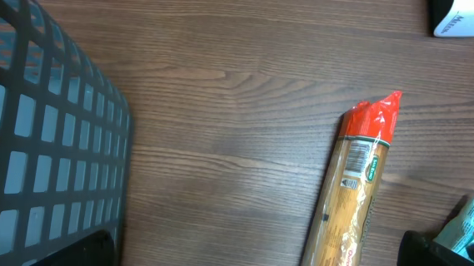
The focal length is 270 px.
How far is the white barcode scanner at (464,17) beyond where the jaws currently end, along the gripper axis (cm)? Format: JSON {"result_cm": 32.5}
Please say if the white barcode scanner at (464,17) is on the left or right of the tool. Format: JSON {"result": "right"}
